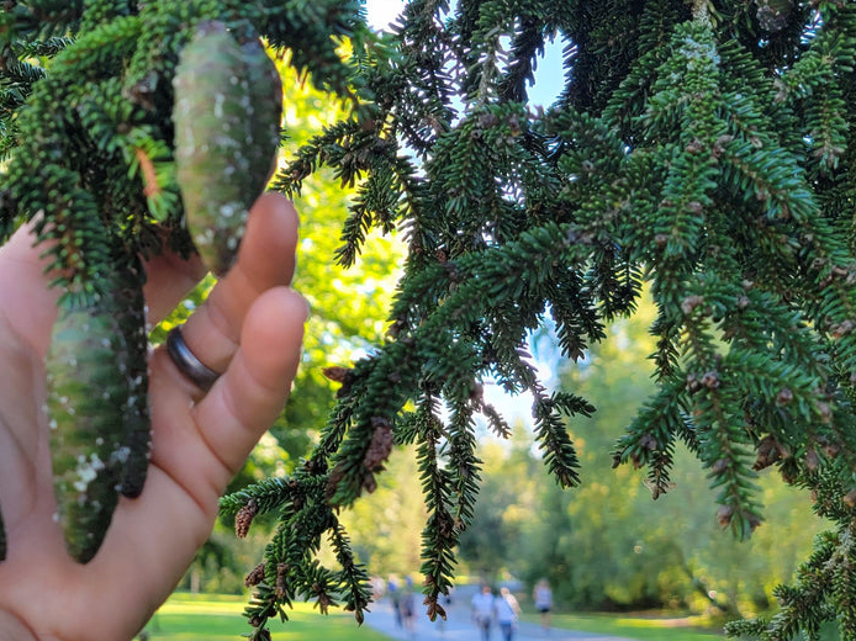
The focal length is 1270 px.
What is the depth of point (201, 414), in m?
0.49
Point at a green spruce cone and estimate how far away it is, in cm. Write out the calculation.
Position in the image: (89, 416)
Edges: (84, 562), (93, 296)
Span in pixels = √((93 − 84)² + (562 − 296)²) = 266 px
Real span ≈ 6.7 cm
Depth = focal length × real span ÷ span in pixels = 1270 × 6.7 ÷ 266 = 32.0 cm
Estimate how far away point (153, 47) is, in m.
0.32
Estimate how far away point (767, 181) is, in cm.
43.4
